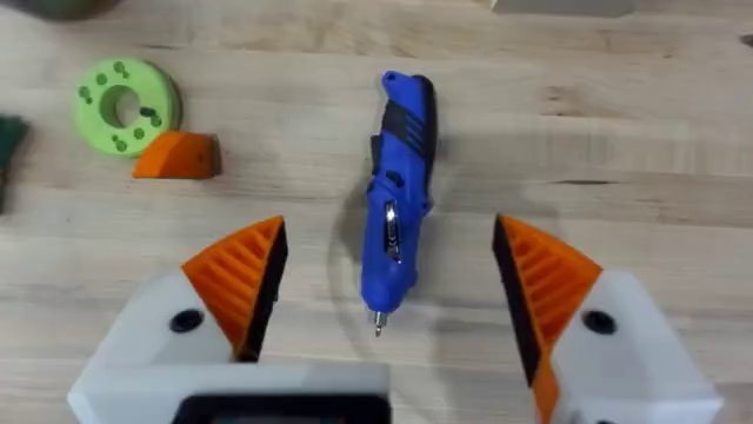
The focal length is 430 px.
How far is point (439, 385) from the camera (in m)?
0.403
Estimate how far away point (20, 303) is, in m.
0.413
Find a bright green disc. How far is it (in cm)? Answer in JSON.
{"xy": [124, 106], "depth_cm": 39.6}
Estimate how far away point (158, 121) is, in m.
0.383
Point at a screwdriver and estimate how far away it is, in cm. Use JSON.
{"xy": [394, 200], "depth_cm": 35.3}
